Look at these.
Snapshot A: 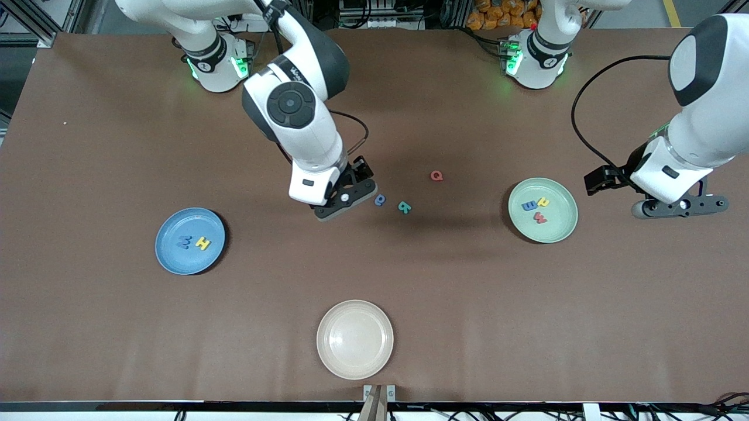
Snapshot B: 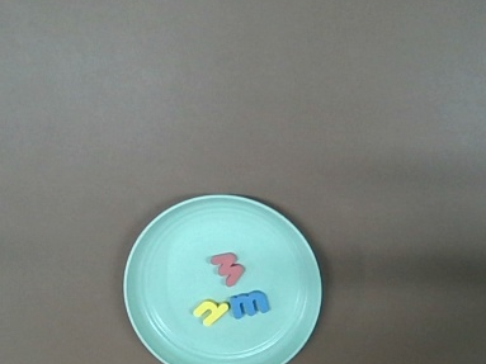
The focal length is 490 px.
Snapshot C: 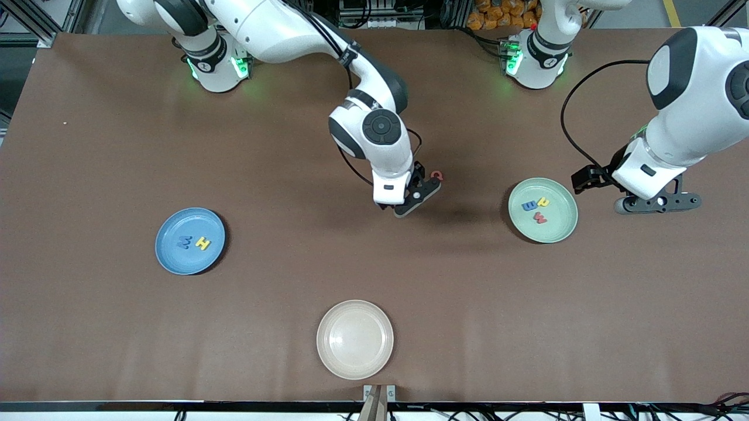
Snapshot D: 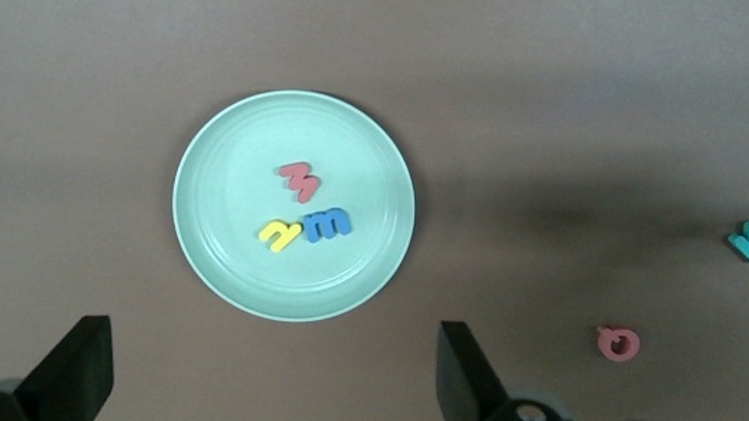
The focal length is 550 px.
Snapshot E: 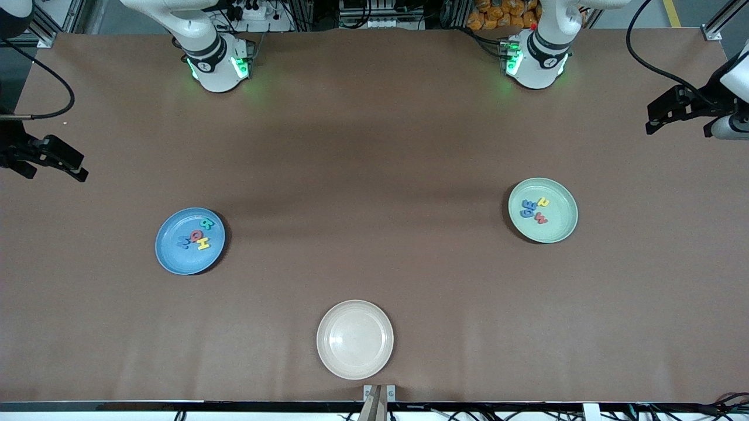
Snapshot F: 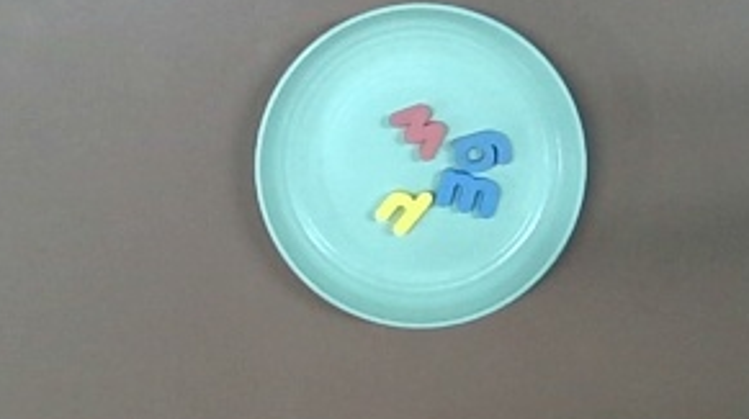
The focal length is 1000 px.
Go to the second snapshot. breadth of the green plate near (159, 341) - 20.2 cm.
